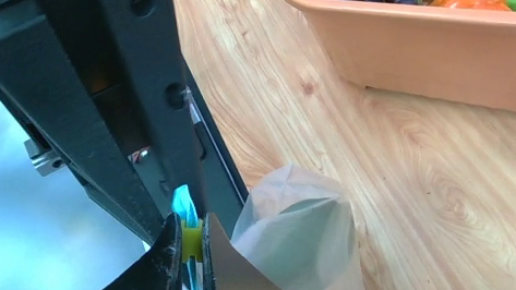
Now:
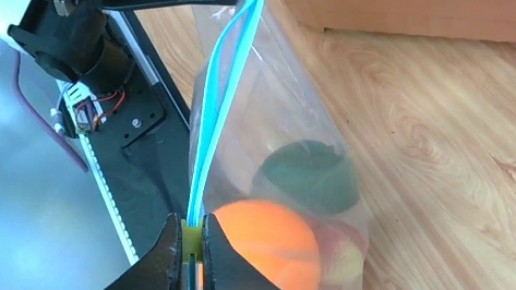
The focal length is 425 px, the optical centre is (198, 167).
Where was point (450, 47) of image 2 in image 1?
[490, 115]
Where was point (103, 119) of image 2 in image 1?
[143, 152]
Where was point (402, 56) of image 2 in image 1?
[441, 119]
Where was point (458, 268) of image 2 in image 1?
out of view
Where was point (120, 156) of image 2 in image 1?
[158, 190]
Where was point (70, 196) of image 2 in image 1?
[106, 223]
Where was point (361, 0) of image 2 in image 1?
[406, 67]
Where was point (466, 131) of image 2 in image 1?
[503, 199]
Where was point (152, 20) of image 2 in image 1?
[198, 61]
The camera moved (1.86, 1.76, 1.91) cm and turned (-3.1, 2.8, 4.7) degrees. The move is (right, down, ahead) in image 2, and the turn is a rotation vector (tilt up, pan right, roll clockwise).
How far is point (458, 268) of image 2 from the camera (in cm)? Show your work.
In image 1: out of view, so can't triangulate
Depth ≈ 32.7 cm
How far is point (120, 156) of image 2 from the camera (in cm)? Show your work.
In image 1: (158, 190)
Lens distortion: small
With the camera's turn undone = (158, 190) rotated by (3.1, -2.8, -4.7) degrees = (138, 171)
Shift in x = 138 - 120 = 18 px
Pixels from centre = 138 - 198 = -60 px
Depth = (focal length · move right - pixels from centre · move ahead) / shift = (425 · 1.86 - (-60) · 1.91) / 18 = (790.5 - (-114.6)) / 18 = 905.1 / 18 = 50.3 cm
